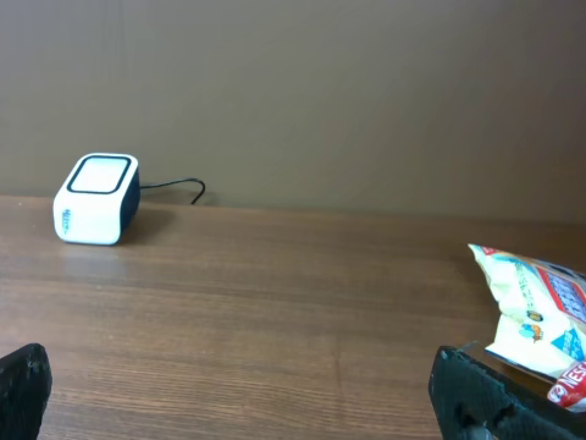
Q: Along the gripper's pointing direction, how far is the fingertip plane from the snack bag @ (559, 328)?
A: approximately 8 in
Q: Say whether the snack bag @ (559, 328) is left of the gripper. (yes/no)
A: no
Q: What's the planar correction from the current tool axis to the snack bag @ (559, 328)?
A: right by 11 in / down by 6 in
